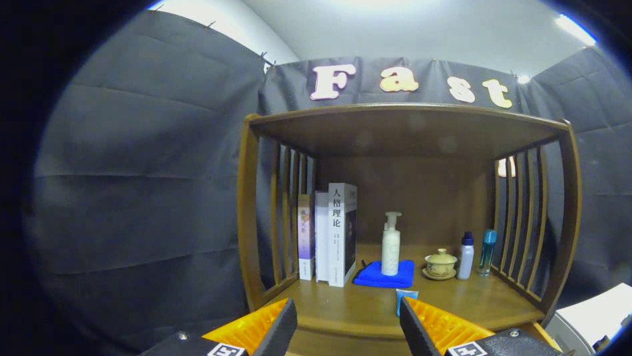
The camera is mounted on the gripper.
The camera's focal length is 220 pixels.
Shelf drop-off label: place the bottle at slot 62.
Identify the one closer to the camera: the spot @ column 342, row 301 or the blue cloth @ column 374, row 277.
the spot @ column 342, row 301
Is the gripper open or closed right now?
The gripper is open, with a wide gap between its two fingers.
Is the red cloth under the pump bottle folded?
The cloth under the pump bottle is blue, not red, and it does look folded.
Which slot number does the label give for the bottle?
Slot 62
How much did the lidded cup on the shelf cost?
The photo can't show what the lidded cup cost, so I can't tell.
